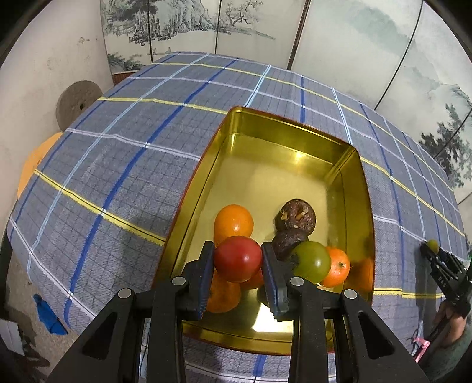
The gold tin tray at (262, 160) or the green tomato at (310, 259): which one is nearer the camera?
the green tomato
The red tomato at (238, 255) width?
roughly 0.030 meters
